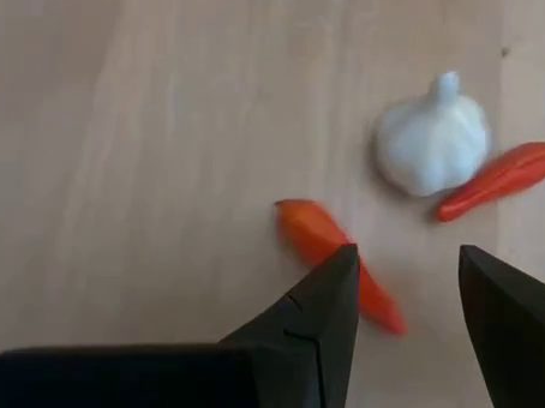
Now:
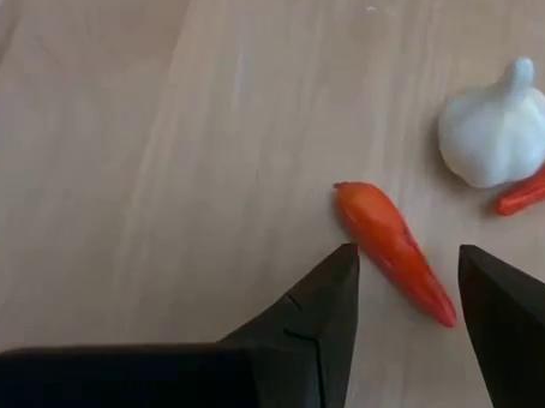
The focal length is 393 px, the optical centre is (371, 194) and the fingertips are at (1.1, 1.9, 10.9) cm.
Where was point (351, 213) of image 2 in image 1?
[293, 229]
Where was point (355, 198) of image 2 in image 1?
[297, 215]
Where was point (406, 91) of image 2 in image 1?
[344, 105]
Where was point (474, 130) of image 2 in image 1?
[408, 141]
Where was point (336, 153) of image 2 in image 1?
[276, 170]
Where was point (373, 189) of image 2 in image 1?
[315, 204]
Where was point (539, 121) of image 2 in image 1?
[469, 129]
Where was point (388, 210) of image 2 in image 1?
[331, 225]
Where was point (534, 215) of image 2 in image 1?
[475, 219]
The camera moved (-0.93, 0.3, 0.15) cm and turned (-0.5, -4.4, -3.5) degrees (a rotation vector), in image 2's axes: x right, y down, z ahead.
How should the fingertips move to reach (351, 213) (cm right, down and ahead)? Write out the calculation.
In image 1: (293, 229)
Lens distortion: small
With the camera's turn undone = (293, 229) rotated by (0.5, 4.4, 3.5) degrees = (322, 221)
Shift in x = 322 − 351 = -29 px
Pixels from centre = 322 − 371 = -49 px
Depth = (focal length × move right − pixels from centre × move ahead) / shift = (393 × (-0.93) − (-49) × 0.15) / (-29) = (-365.49 − (-7.35)) / (-29) = -358.14 / (-29) = 12.3 cm
Right of the camera = (x − centre x) × depth / focal length = (351 − 371) × 12.3 / 393 = -0.6 cm
Down from the camera = (y − centre y) × depth / focal length = (213 − 194) × 12.3 / 393 = 0.6 cm
Offset = (right, down, depth) − fingertips = (-0.6, 0.6, 12.3) − (1.1, 1.9, 10.9) = (-1.7, -1.3, 1.4) cm
Would closing now pinch that exact spot? no
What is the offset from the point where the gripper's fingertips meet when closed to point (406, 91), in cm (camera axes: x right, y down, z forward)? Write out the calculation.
In image 1: (344, 105)
Lens distortion: small
With the camera's turn undone = (344, 105) rotated by (0.5, 4.4, 3.5) degrees = (380, 101)
Shift in x = 380 − 406 = -26 px
Pixels from centre = 380 − 371 = 9 px
Depth = (focal length × move right − pixels from centre × move ahead) / shift = (393 × (-0.93) − 9 × 0.15) / (-26) = (-365.49 − 1.35) / (-26) = -366.84 / (-26) = 14.1 cm
Right of the camera = (x − centre x) × depth / focal length = (406 − 371) × 14.1 / 393 = 1.3 cm
Down from the camera = (y − centre y) × depth / focal length = (91 − 194) × 14.1 / 393 = -3.7 cm
Offset = (right, down, depth) − fingertips = (1.3, -3.7, 14.1) − (1.1, 1.9, 10.9) = (0.2, -5.6, 3.2) cm
Would closing now pinch that exact spot? no
